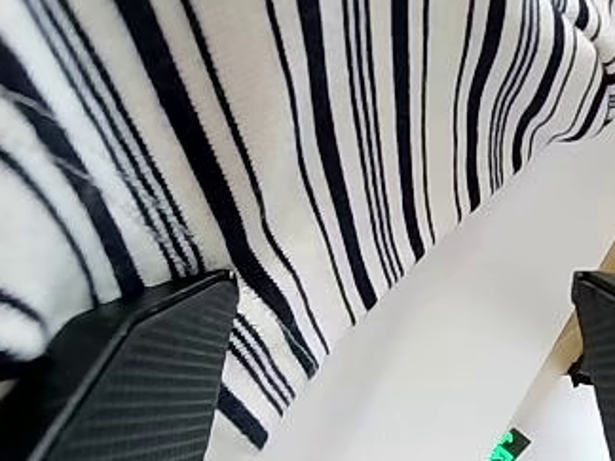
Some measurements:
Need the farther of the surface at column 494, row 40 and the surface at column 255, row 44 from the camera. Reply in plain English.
The surface at column 494, row 40 sits farther back.
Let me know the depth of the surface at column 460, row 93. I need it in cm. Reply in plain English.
The camera is 12.5 cm from the surface at column 460, row 93.
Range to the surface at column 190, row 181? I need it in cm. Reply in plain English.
Around 9.3 cm.
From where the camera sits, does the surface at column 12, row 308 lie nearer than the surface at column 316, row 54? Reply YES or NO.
YES.
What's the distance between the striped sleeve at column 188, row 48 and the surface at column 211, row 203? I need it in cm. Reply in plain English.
That's roughly 2.6 cm.
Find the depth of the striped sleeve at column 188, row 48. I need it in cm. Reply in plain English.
Somewhere near 8.2 cm.
